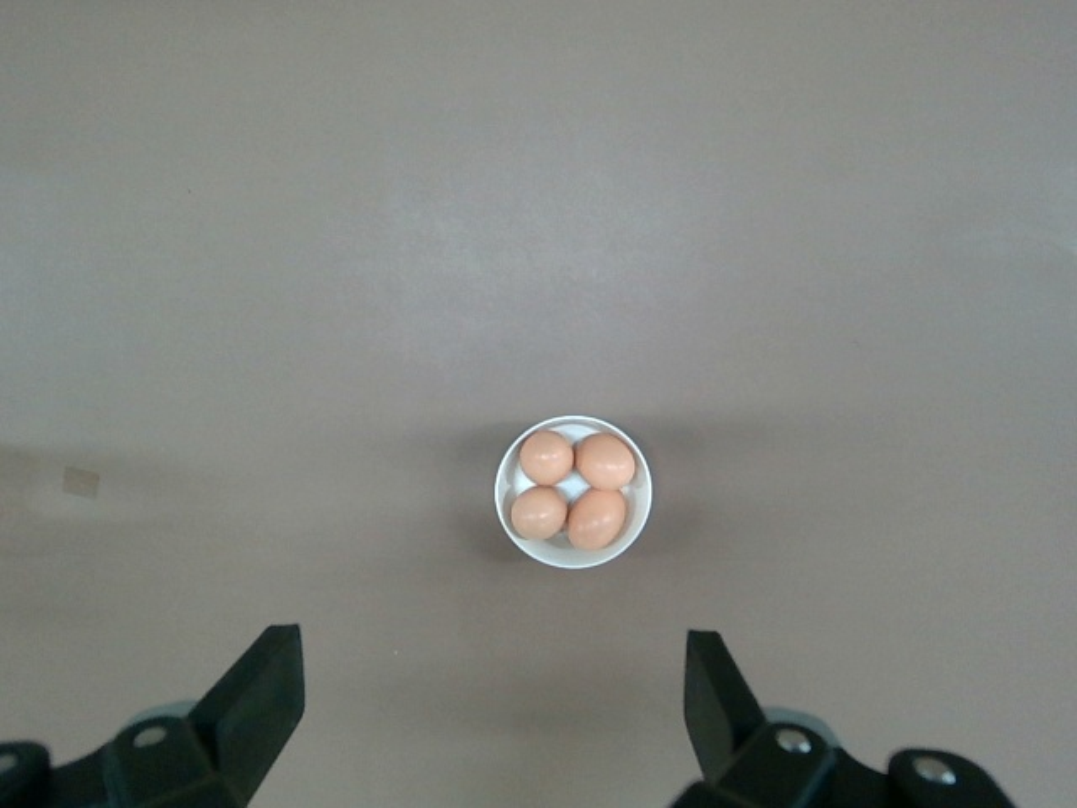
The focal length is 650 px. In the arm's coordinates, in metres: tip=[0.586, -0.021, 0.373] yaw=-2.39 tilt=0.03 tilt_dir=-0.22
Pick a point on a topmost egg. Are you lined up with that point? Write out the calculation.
Topmost egg: pixel (547, 450)
Spot straight below the gripper: (532, 447)
Error right in the image ≈ 0.011 m
Error up in the image ≈ -0.002 m
Image right, in the arm's axes = (cos(yaw), sin(yaw)) = (cos(-2.39), sin(-2.39)) = (-0.731, -0.683)
Image up, in the arm's axes = (-sin(yaw), cos(yaw)) = (0.683, -0.731)
Move = error right × image right + error up × image up = 0.011 × (-0.731, -0.683) + (-0.002) × (0.683, -0.731) = (-0.009, -0.006) m
Target = tip + move = (0.586, -0.021) + (-0.009, -0.006) = (0.577, -0.027) m
Length of the move = √((-0.009)² + (-0.006)²) = 0.011 m
Lined up (within 0.02 m)? 0.011 < 0.02, so yes
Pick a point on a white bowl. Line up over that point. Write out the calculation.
White bowl: pixel (556, 551)
Spot straight below the gripper: (532, 447)
Error right in the image ≈ 0.017 m
Error up in the image ≈ -0.086 m
Image right, in the arm's axes = (cos(yaw), sin(yaw)) = (cos(-2.39), sin(-2.39)) = (-0.731, -0.683)
Image up, in the arm's axes = (-sin(yaw), cos(yaw)) = (0.683, -0.731)
Move = error right × image right + error up × image up = 0.017 × (-0.731, -0.683) + (-0.086) × (0.683, -0.731) = (-0.071, 0.051) m
Target = tip + move = (0.586, -0.021) + (-0.071, 0.051) = (0.515, 0.030) m
Length of the move = √((-0.071)² + 0.051²) = 0.087 m
Lined up before the move (within 0.02 m)? 0.087 ≥ 0.02, so no
